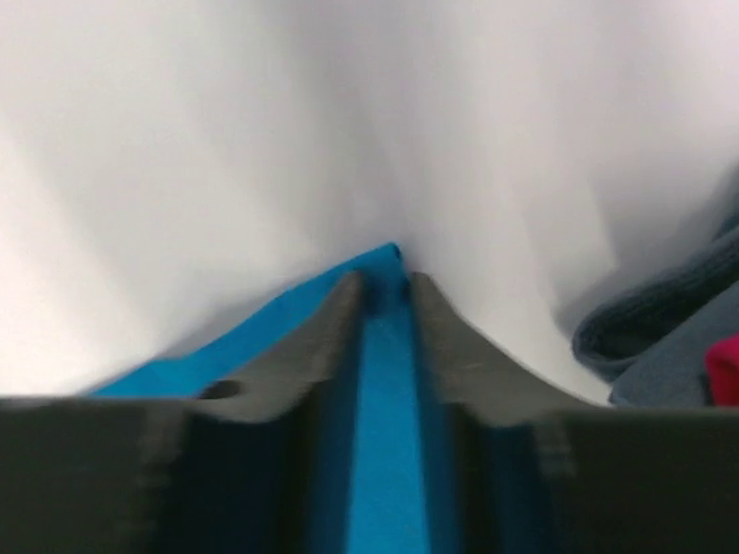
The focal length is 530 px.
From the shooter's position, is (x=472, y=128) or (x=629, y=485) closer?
(x=629, y=485)

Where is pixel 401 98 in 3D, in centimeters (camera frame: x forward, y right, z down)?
(13.4, 0.9, -4.7)

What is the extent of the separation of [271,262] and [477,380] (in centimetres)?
9.2

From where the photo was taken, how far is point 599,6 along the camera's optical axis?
0.119 metres

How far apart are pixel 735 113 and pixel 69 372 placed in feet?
0.716

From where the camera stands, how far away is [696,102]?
0.398 feet

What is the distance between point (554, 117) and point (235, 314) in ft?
0.356

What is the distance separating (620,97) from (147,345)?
0.160 meters

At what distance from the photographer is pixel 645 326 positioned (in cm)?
13.0

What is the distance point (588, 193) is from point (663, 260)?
27mm

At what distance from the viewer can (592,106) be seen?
0.126m

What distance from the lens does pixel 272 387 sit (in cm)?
7.7

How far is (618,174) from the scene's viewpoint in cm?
12.9

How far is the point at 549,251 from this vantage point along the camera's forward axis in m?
0.139

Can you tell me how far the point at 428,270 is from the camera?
0.148m

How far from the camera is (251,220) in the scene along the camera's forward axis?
0.497ft

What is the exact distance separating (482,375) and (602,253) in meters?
0.077

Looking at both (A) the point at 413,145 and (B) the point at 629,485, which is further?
(A) the point at 413,145

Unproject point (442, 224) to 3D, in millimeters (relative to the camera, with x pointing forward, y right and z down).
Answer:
(142, 20, -15)

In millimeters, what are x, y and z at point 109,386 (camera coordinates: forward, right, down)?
(178, -90, 37)
